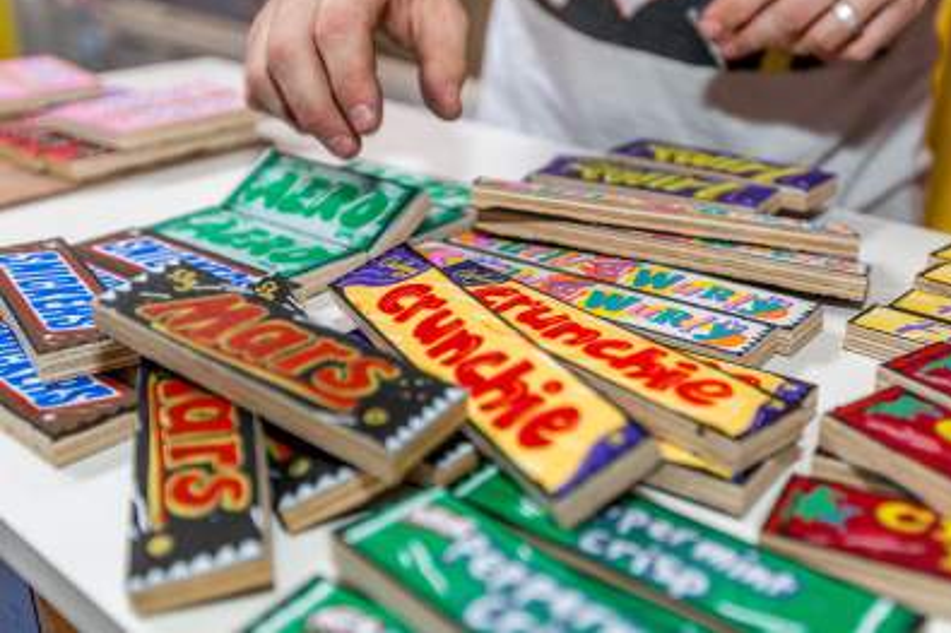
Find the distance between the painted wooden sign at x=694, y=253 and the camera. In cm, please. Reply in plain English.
68.8 cm from the camera.
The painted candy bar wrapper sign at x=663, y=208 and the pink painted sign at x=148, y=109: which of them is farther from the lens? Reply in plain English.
I'd go with the pink painted sign.
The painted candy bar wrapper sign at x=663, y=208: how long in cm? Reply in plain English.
16.2 cm, roughly.
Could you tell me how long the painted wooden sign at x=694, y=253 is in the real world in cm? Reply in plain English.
Somewhere around 16.0 cm.
